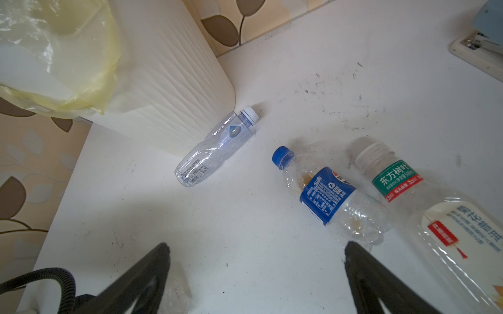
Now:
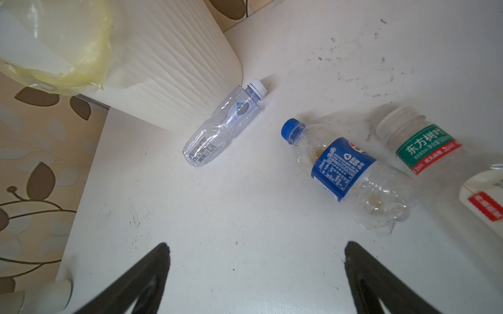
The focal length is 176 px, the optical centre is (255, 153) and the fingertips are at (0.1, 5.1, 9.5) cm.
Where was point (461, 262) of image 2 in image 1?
[426, 281]
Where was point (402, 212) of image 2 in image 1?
[377, 236]
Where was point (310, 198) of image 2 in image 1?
[298, 220]
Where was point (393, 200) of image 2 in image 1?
[370, 225]
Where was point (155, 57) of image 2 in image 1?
[156, 85]
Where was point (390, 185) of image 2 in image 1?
[367, 212]
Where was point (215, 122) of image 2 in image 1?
[208, 144]
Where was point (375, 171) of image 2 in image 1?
[355, 199]
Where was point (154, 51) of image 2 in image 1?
[155, 81]
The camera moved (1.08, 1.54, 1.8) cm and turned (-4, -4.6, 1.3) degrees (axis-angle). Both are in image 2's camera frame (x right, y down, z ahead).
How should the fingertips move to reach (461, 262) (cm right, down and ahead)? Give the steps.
Match in image 1: (426, 281)
Lens distortion: small, but non-square pixels can throw off triangulation
Depth ≈ 16.1 cm
Right of the camera ≈ 18.8 cm
Down from the camera ≈ 9.3 cm
Offset = (right, down, depth) - fingertips = (18.8, 9.3, 16.1) - (0.1, 5.1, 9.5) = (18.7, 4.2, 6.6) cm
Is that point where the fingertips would close? no
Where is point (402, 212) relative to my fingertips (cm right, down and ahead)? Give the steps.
Match in image 1: (377, 236)
Lens distortion: small, but non-square pixels can throw off triangulation
Depth ≈ 14.9 cm
Right of the camera ≈ 12.4 cm
Down from the camera ≈ 4.6 cm
Offset = (right, down, depth) - fingertips = (12.4, 4.6, 14.9) - (0.1, 5.1, 9.5) = (12.3, -0.5, 5.4) cm
Is that point where the fingertips would close? no
